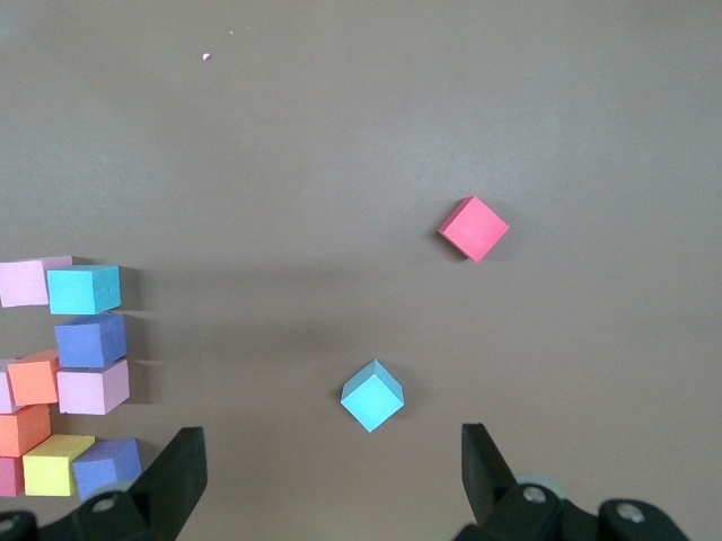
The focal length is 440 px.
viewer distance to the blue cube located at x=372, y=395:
57 cm
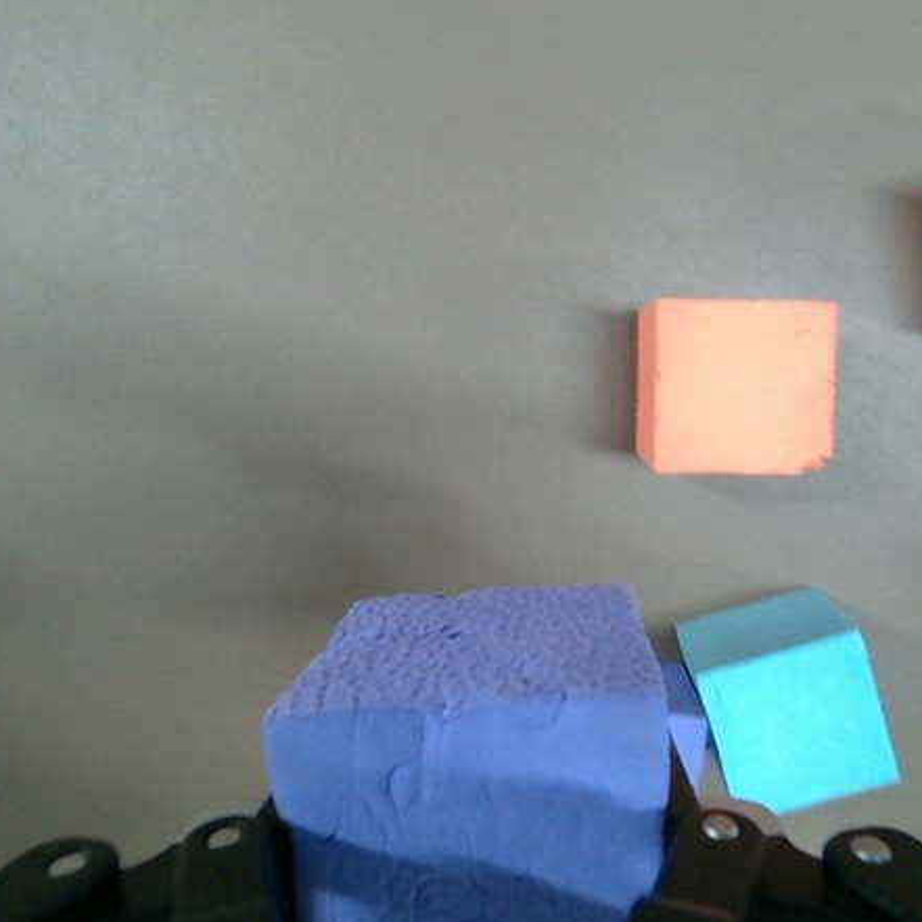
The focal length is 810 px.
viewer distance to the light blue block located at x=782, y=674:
29 cm
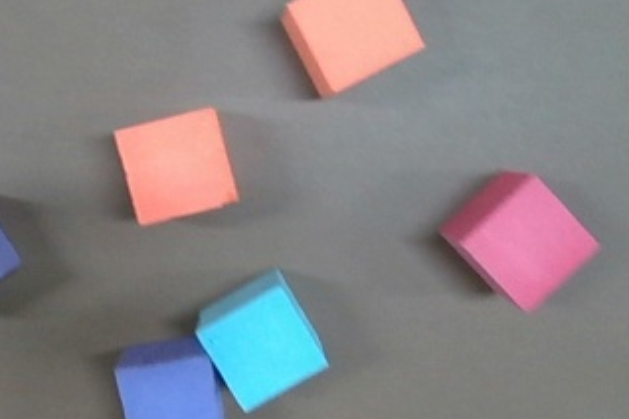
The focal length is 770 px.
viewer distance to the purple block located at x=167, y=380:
48 cm
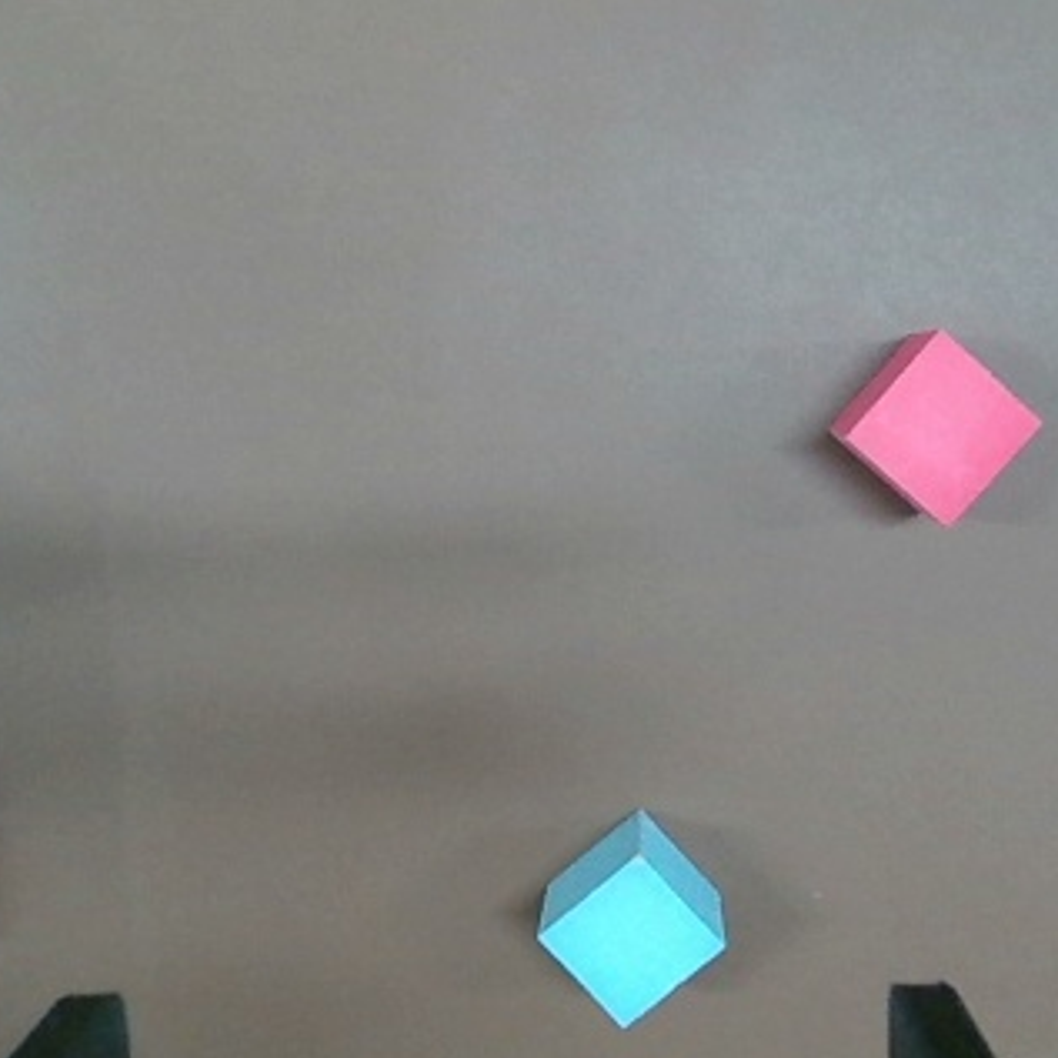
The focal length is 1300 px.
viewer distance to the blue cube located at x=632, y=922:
57 cm
